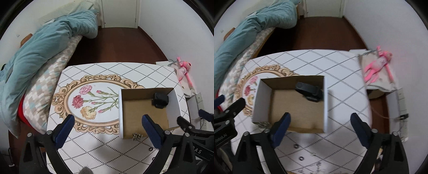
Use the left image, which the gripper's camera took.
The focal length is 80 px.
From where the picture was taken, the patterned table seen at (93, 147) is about 19.7 cm away.
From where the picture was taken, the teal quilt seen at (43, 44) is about 26.7 cm away.
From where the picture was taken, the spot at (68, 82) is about 31.2 cm away.
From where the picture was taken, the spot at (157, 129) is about 6.9 cm away.
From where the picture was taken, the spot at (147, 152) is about 17.5 cm away.
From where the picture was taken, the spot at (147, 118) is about 9.5 cm away.
